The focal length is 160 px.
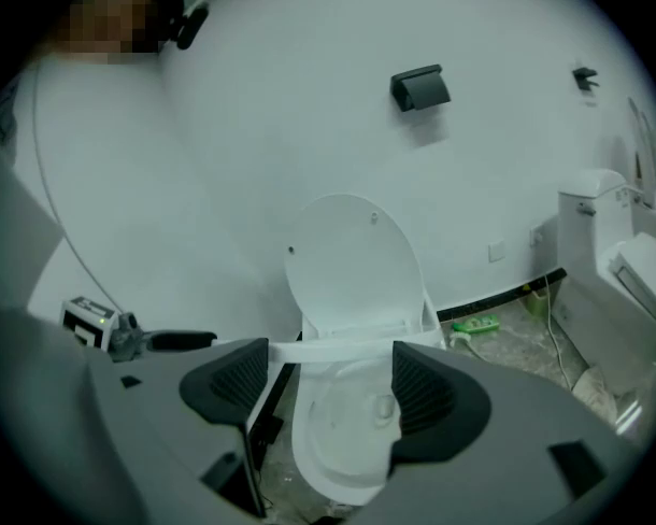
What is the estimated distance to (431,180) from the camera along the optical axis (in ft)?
1.643

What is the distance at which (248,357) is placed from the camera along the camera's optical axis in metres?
0.069

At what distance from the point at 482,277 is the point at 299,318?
1.100 meters

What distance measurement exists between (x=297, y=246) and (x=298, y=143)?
450mm

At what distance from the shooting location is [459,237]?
55.7 centimetres

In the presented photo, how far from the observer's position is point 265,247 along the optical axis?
864 mm

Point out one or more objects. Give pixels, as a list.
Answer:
- white band [334,350]
- black box [419,88]

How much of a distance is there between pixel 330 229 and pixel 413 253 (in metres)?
0.207

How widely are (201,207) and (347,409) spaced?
1.114m

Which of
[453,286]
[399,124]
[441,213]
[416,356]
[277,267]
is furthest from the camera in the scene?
[277,267]

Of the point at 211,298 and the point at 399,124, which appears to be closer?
the point at 399,124

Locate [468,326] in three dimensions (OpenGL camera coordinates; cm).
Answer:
(69.5, -31.9, -61.8)

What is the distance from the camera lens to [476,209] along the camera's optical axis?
48.5cm

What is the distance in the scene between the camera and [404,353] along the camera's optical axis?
70 mm

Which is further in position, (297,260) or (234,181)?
(234,181)

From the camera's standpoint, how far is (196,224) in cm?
69.4

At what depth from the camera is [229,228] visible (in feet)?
2.858

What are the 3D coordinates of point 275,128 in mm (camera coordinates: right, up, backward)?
(-220, 558, -547)
